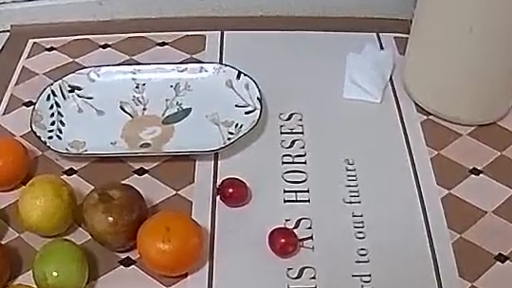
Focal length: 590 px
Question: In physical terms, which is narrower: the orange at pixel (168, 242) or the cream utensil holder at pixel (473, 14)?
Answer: the orange

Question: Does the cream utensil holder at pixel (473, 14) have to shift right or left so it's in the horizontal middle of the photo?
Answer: left

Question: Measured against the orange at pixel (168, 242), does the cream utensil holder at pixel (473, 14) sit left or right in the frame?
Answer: right

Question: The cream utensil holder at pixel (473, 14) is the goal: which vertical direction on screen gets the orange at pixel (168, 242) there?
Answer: up

